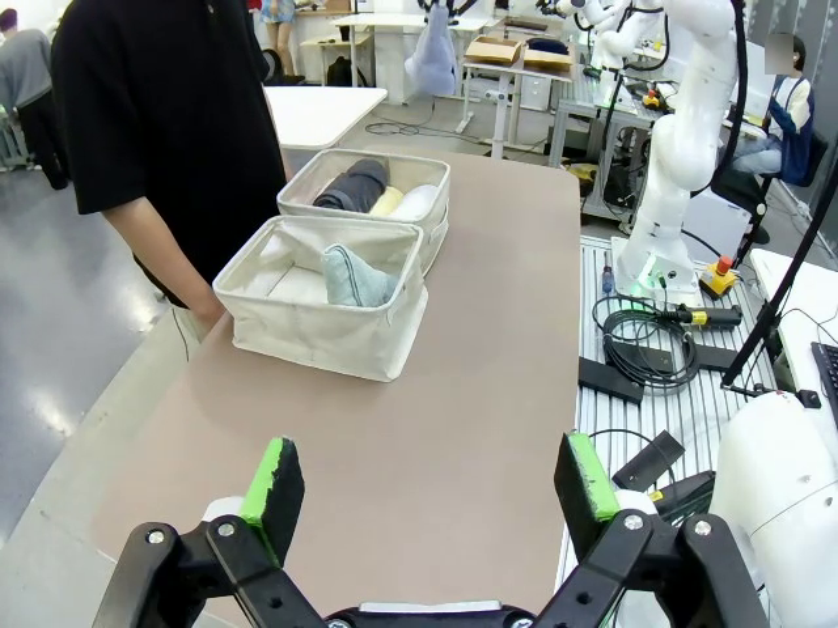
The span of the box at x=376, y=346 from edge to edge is 0.33m.
